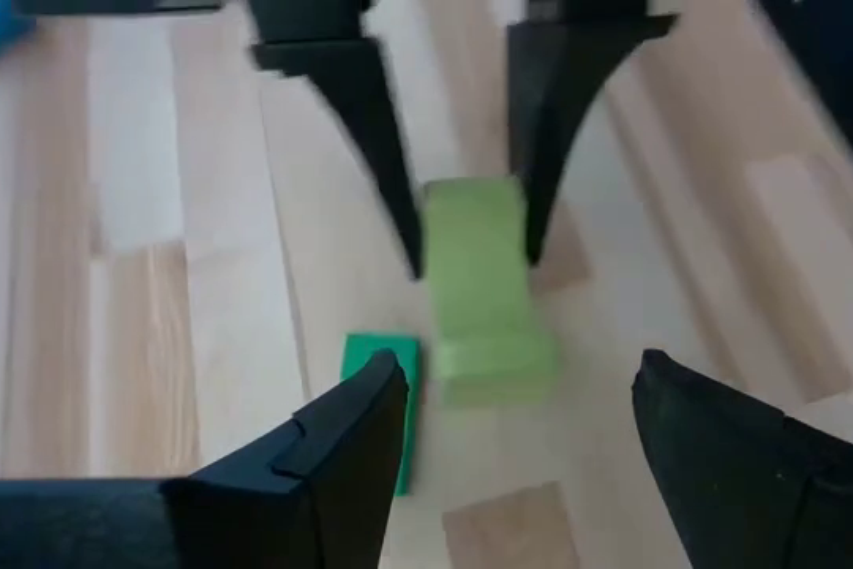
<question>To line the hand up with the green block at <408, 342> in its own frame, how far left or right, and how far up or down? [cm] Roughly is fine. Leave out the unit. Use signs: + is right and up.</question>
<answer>-4, -4</answer>
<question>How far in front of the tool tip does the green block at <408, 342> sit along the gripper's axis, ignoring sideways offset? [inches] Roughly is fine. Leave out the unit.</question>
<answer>4</answer>
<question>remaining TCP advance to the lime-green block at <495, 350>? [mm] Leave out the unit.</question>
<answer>38</answer>
